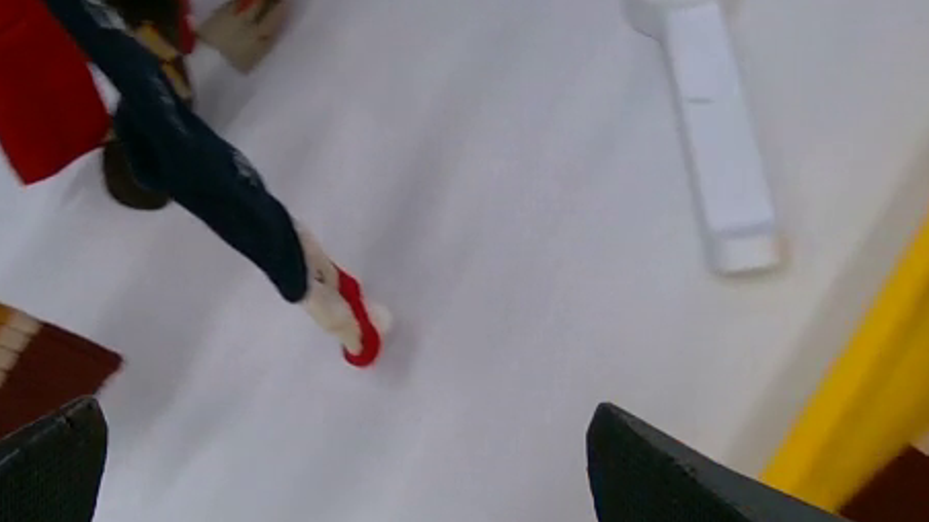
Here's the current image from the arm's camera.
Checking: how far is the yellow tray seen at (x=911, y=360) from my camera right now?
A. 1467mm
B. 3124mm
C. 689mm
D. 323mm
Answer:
D.
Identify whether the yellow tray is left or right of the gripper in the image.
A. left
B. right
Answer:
B.
